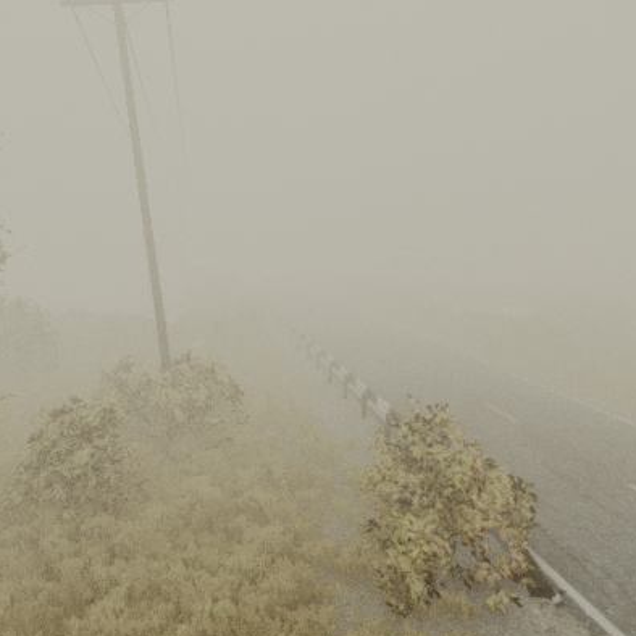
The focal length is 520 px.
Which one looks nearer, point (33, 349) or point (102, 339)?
point (33, 349)

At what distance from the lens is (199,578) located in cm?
835

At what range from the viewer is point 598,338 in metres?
27.9

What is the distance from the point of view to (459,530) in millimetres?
7546

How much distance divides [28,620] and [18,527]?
2.89 metres

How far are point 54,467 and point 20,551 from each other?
1.54 meters

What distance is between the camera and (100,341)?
26.0 metres

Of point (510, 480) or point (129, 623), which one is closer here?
point (129, 623)

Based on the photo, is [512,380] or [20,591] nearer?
[20,591]

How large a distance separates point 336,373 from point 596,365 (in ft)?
37.5

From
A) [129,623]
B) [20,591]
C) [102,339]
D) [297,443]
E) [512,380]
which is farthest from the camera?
[102,339]

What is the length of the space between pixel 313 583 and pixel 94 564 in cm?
351

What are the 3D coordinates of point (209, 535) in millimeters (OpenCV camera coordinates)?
(-2050, 4075, 9594)

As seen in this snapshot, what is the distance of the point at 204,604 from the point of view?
748cm

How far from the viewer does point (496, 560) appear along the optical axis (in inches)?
354

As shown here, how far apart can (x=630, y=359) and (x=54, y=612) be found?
2492 cm

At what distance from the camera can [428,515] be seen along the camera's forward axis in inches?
288

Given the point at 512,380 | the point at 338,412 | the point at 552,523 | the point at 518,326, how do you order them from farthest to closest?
the point at 518,326, the point at 512,380, the point at 338,412, the point at 552,523

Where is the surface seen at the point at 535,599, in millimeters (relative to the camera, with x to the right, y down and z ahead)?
(3347, 4367, 8024)
